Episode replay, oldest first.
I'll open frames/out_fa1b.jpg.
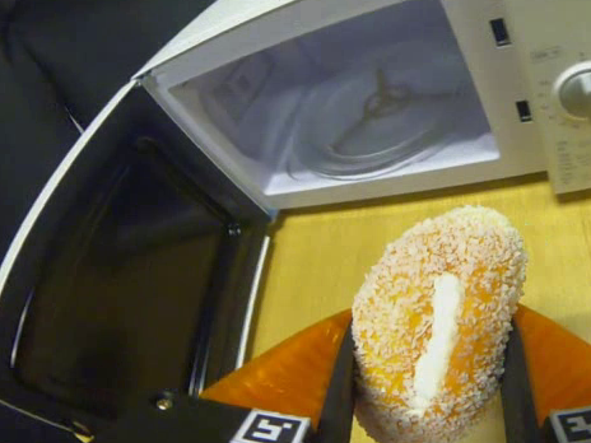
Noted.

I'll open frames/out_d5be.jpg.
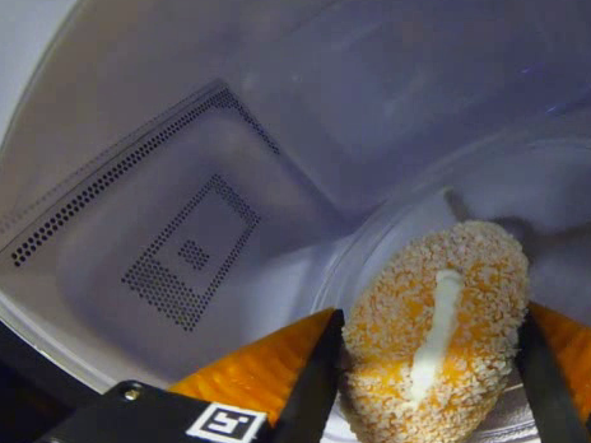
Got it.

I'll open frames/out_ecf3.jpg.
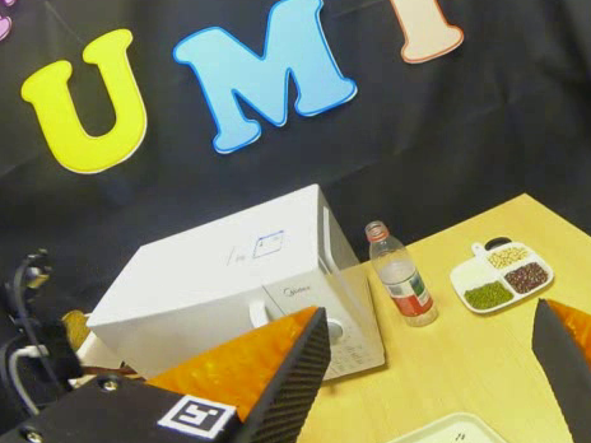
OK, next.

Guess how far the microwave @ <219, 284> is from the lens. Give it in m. 0.549 metres, roughly.
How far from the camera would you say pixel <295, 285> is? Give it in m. Close to 0.511 metres.
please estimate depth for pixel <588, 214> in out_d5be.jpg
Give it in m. 0.168 metres or so.
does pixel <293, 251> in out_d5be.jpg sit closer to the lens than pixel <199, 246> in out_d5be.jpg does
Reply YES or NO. NO
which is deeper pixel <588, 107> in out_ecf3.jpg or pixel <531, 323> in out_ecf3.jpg My answer is pixel <588, 107> in out_ecf3.jpg.
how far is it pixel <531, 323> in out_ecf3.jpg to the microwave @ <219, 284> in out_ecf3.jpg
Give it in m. The distance is about 0.449 metres.
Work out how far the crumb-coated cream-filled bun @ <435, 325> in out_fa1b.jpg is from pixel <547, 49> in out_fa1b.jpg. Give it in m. Straight line: 0.191 metres.
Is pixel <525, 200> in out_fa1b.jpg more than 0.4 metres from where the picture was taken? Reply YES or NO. NO
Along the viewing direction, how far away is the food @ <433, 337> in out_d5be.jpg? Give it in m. 0.110 metres, roughly.
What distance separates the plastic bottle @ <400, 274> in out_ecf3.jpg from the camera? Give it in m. 0.592 metres.
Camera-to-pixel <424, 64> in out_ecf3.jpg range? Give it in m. Pixel <424, 64> in out_ecf3.jpg sits about 0.787 metres away.
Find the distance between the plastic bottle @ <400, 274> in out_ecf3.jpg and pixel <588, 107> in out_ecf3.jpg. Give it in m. Looks like 0.682 metres.
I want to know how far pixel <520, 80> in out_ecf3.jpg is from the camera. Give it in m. Approximately 0.777 metres.
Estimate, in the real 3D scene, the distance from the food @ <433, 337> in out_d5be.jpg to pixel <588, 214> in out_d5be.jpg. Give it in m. Straight line: 0.129 metres.
